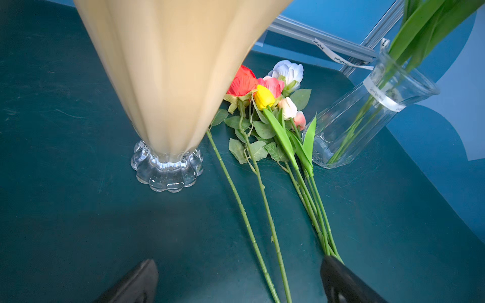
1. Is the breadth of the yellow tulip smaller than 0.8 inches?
nope
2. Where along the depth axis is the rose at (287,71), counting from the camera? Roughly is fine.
15 inches
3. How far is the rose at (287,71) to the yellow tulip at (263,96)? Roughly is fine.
5 inches
